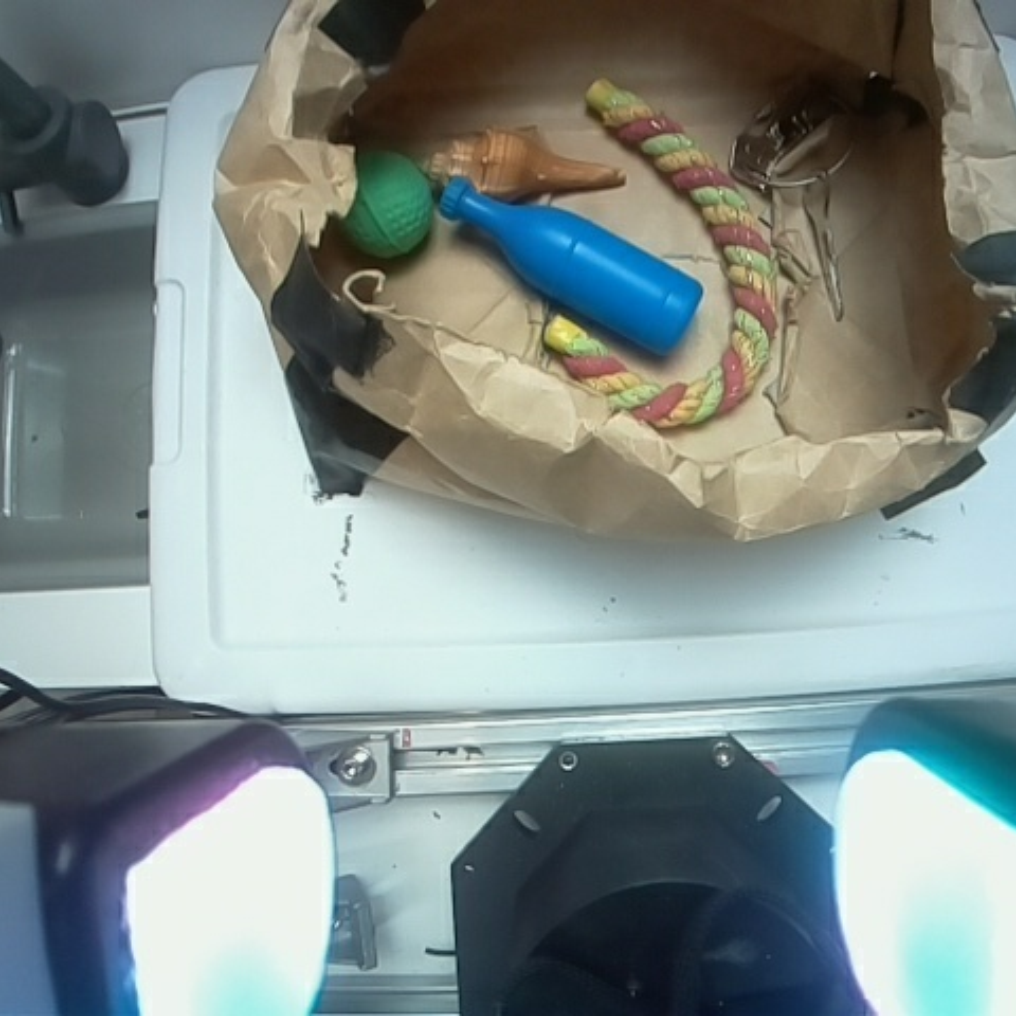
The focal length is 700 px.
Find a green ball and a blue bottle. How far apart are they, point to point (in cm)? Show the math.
Green ball: at (392, 206), depth ~ 26.9 cm
Blue bottle: at (585, 267), depth ~ 27.1 cm
Difference in the image plane ~ 7.9 cm
Depth difference = 27.1 - 26.9 = 0.2 cm
Straight-line distance = sqrt(difference in the image plane**2 + depth difference**2) = sqrt(7.9**2 + 0.2**2) = 7.9 cm
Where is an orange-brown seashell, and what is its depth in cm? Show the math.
Position in the image: (528, 166)
Edges: (426, 164), (602, 164)
Span in the image = 602 - 426 = 176 px
Actual span ~ 7.5 cm
Distance = focal length * actual span / span in the image = 700 * 7.5 / 176 = 29.8 cm
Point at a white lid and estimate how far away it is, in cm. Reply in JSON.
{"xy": [657, 591], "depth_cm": 29.6}
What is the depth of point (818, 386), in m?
0.294
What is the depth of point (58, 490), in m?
0.324
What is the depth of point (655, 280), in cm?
27.2
